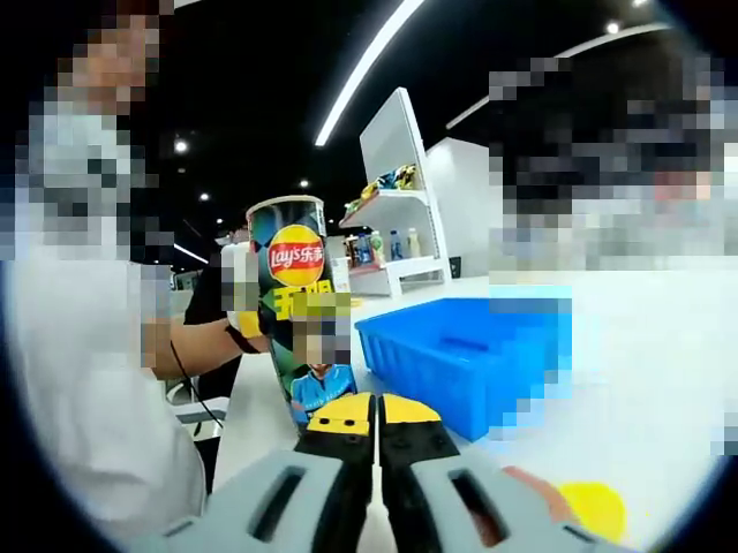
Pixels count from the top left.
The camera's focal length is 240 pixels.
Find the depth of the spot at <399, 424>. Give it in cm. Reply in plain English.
Seen from the camera, the spot at <399, 424> lies at a depth of 7.7 cm.
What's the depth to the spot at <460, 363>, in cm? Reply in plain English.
From where the picture was taken, the spot at <460, 363> is about 14.4 cm away.
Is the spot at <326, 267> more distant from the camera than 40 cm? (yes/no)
no
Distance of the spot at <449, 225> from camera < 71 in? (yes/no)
no
